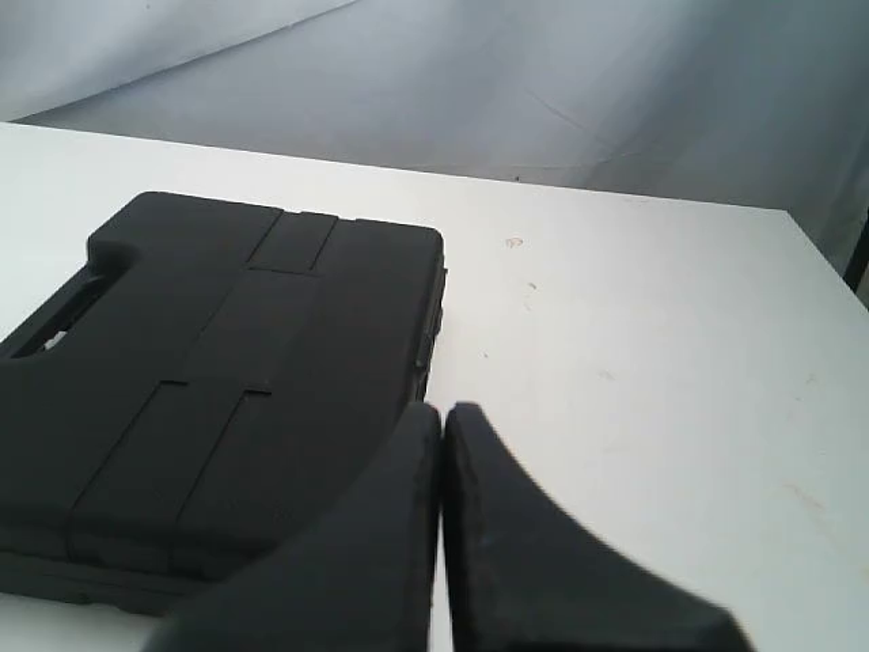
the case at pixel 219,368 sideways correction	99 mm left
the case at pixel 219,368 axial distance ahead of gripper	182 mm
